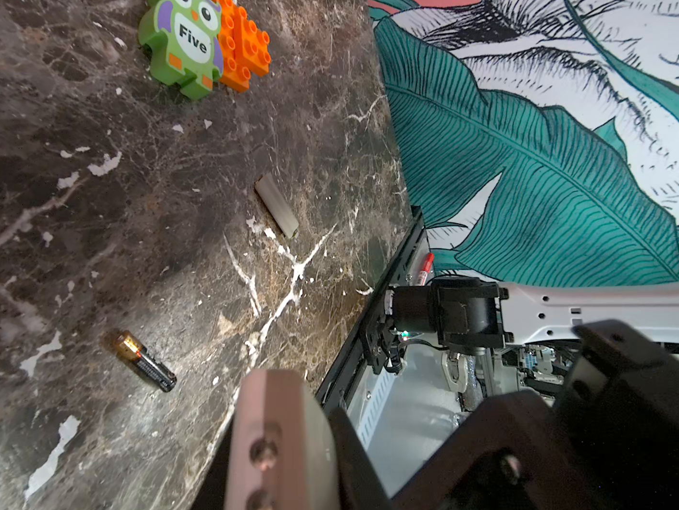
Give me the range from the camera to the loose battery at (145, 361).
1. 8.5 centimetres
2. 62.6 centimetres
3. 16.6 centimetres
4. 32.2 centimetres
3

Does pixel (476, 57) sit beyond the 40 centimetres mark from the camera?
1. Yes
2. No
1

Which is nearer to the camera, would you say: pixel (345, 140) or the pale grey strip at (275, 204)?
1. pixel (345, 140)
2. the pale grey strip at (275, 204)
2

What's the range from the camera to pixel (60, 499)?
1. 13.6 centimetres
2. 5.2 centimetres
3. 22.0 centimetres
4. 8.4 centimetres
1

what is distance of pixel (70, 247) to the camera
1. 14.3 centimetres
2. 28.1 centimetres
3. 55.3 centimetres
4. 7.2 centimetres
1

